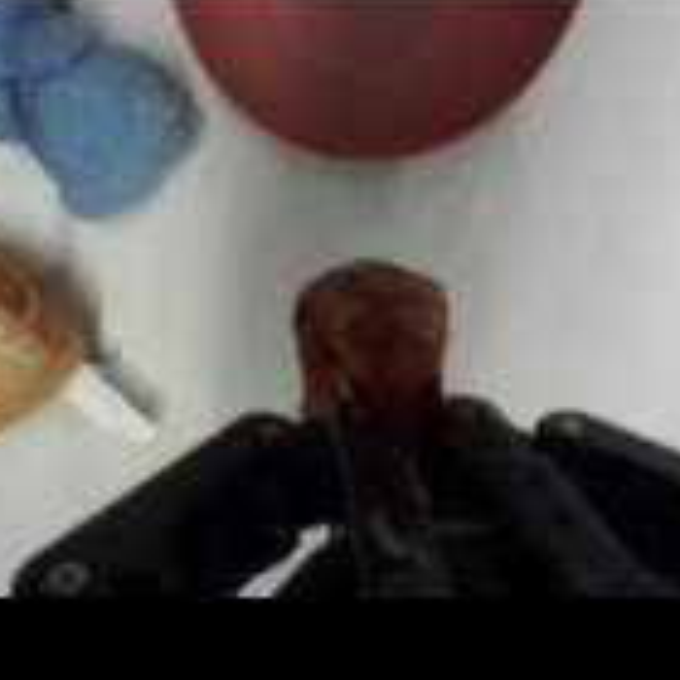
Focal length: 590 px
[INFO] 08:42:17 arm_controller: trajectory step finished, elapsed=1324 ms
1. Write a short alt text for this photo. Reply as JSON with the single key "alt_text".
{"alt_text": "Wrist-camera view of a black gripper above a white surface, with a reddish bowl, a blue fabric-like item and a tan object with a white tag around it."}
2. How far does the spot at x=250, y=21 lie from the point of view of this shot?
0.278 metres
3. Which one is closer to the lens, the spot at x=172, y=308 or the spot at x=604, y=410, in this image?
The spot at x=172, y=308
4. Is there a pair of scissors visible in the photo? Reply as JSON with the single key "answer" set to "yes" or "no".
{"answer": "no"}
5. Can you measure the spot at x=434, y=274 to the point at x=371, y=318?
0.210 metres
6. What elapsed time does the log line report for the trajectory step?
1324 ms
7. Is the pink bowl at x=371, y=60 farther from the camera than the point at x=371, y=318, or is it the other way around?
The pink bowl
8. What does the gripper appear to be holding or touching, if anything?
An orange-brown patterned item
